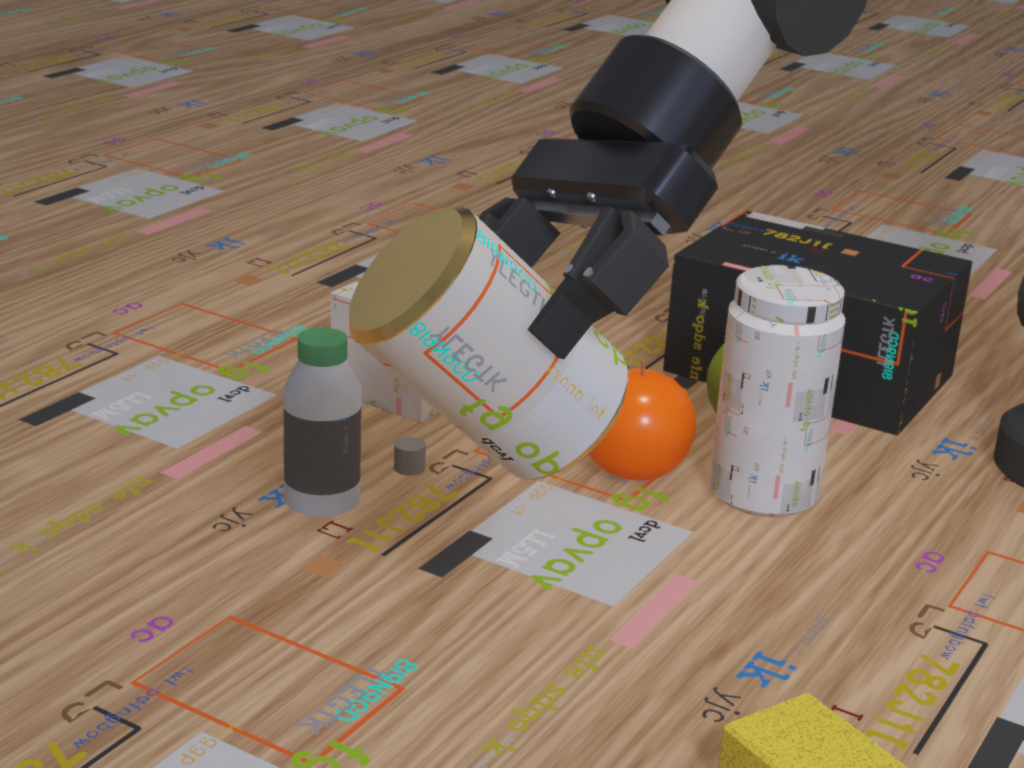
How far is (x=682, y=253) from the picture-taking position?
1204 millimetres

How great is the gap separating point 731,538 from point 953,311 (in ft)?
1.016

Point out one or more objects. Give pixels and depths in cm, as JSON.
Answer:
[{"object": "cap", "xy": [409, 456], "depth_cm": 106.4}, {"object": "jar", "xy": [777, 390], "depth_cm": 100.0}]

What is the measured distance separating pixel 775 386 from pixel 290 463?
300mm

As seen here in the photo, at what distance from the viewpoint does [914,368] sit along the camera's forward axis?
45.32 inches

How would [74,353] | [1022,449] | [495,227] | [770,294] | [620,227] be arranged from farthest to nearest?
[74,353] > [1022,449] > [770,294] > [495,227] > [620,227]

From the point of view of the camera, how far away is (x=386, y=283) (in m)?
0.699

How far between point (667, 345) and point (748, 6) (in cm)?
51.9

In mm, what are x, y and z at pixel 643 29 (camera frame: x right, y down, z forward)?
(186, -503, 2327)

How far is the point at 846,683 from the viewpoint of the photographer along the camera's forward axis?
2.886ft

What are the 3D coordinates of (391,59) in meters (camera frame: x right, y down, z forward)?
(-0.154, -0.413, 2.091)

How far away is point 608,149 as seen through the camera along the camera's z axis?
72.5 cm

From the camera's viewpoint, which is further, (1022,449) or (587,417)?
(1022,449)

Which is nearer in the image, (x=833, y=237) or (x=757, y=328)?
(x=757, y=328)

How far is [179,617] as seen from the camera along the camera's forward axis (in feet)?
2.969

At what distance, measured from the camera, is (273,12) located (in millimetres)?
2305

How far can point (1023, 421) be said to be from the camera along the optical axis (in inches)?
43.72

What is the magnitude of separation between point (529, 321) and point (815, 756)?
24.9 centimetres
